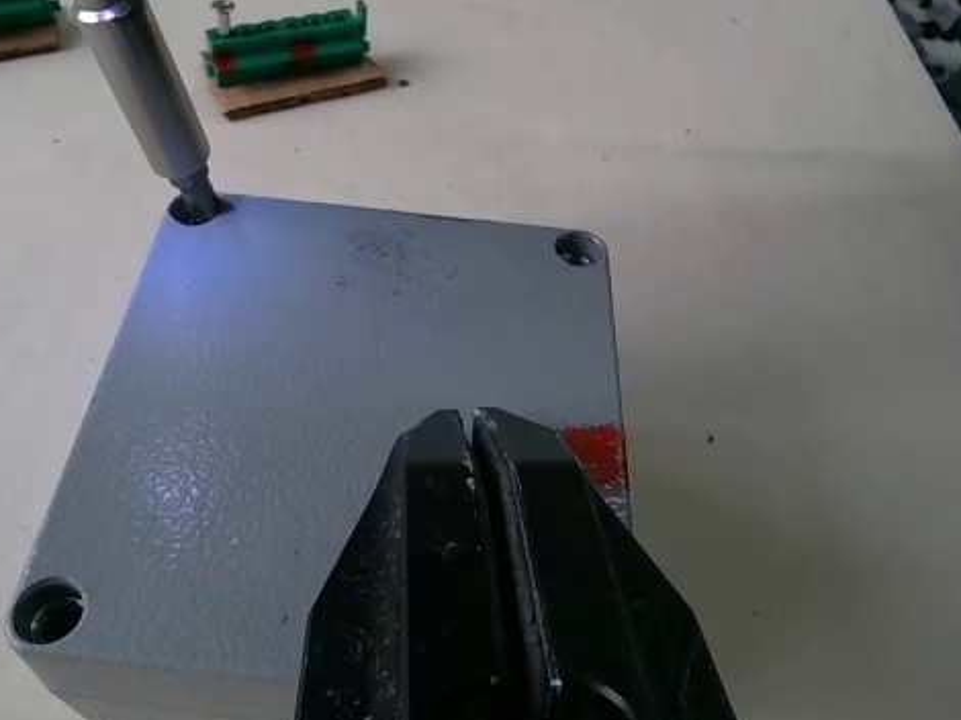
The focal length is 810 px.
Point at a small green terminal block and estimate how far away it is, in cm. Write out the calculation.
Location: (317, 41)
Edge pixels: (209, 47), (366, 40)
Size in the image = √((366 - 209)² + (47 - 40)²) = 157 px
Actual size ≈ 4.4 cm
Distance from the camera = focal length × actual size / size in the image = 810 × 4.4 / 157 = 22.7 cm
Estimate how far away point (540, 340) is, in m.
0.116
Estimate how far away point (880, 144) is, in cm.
23.5
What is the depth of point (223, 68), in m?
0.219
